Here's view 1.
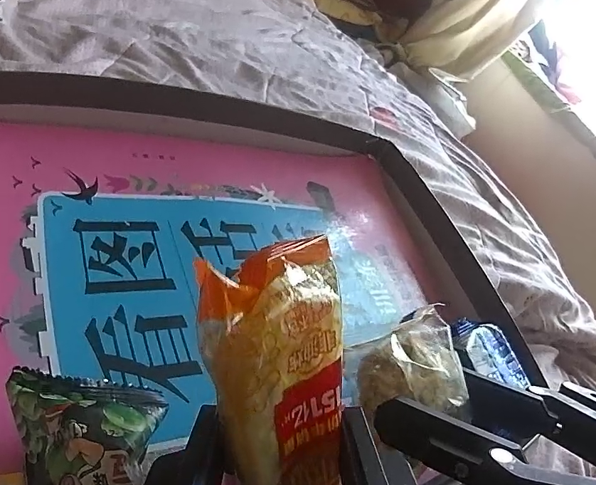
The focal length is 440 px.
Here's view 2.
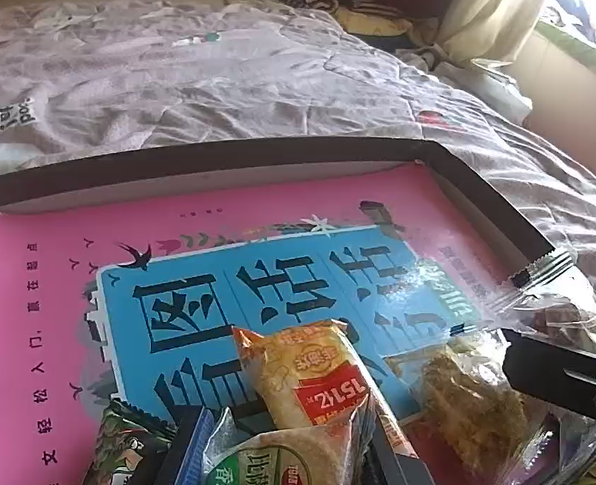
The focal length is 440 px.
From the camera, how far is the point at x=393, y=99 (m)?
0.50 m

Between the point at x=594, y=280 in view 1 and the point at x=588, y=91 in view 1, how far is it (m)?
1.15 m

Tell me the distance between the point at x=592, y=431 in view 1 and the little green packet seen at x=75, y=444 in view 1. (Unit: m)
0.18 m

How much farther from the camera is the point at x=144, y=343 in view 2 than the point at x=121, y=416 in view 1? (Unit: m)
0.07 m

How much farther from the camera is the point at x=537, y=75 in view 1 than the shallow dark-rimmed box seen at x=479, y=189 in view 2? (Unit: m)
1.28 m

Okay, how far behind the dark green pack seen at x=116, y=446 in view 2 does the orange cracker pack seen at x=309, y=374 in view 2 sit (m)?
0.03 m

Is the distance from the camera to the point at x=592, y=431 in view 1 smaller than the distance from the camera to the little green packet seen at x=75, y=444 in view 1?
nope

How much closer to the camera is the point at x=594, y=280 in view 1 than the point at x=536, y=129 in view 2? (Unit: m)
0.21 m

